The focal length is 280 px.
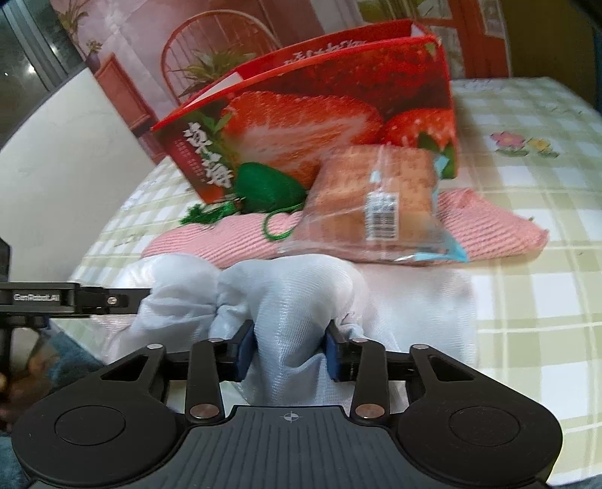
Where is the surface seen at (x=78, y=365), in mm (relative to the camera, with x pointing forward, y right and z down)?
(263, -265, 129)

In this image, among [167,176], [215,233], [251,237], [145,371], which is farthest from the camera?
[167,176]

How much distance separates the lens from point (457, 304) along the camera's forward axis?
148mm

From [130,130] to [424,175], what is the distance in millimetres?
1199

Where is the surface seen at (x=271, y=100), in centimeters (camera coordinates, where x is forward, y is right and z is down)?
(21.8, -1.6, -14.3)

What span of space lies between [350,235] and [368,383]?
0.110 meters

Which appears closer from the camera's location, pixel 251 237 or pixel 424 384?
pixel 424 384

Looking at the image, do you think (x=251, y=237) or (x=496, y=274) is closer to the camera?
(x=496, y=274)

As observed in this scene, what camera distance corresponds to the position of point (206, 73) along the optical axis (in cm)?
65.5

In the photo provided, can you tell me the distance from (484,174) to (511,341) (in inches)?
6.43

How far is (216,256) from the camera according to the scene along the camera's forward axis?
24.4 centimetres

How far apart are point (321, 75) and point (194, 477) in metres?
0.241

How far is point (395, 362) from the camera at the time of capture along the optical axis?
3.16 inches

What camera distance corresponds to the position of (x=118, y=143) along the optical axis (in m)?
1.025

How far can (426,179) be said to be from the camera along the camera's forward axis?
0.522ft

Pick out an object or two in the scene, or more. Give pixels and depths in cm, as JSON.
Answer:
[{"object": "bread pack", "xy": [376, 203], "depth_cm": 15.8}]

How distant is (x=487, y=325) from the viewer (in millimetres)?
134

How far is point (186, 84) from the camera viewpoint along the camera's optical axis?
0.703m
